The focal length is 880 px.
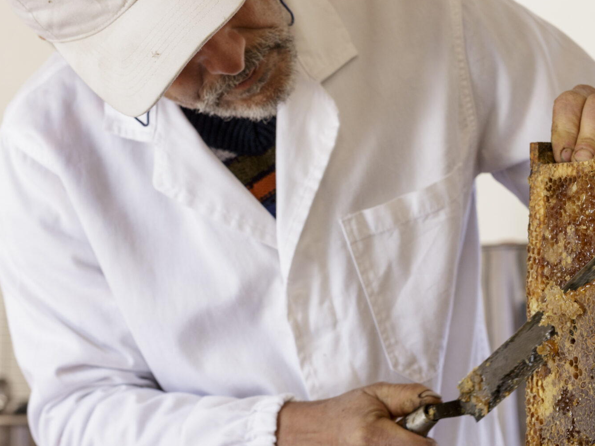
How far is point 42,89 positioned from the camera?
1288 millimetres

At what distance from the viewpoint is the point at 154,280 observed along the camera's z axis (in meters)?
1.24

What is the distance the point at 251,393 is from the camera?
122cm

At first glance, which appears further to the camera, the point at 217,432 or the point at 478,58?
the point at 478,58

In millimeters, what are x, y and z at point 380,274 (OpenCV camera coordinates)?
(116, 72, 1221)

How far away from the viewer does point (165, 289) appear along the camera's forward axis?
1.23 metres

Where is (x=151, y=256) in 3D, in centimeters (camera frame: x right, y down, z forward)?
(-20, 5, 125)

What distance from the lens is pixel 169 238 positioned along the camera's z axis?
1260 millimetres

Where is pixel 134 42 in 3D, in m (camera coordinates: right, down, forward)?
(-0.19, -0.21, 1.06)

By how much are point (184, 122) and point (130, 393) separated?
37cm

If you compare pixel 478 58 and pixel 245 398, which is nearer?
pixel 245 398

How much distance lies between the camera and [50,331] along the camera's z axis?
1.26 m

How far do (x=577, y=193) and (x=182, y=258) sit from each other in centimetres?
58

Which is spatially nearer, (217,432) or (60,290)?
(217,432)

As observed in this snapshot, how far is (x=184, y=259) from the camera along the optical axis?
1.25 metres

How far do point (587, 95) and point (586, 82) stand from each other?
0.34 metres

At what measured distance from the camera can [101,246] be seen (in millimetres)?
1237

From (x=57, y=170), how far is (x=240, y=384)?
1.25 feet

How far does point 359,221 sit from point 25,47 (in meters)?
3.46

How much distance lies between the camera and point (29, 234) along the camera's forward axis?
1.27m

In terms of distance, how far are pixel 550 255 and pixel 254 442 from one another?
408 millimetres
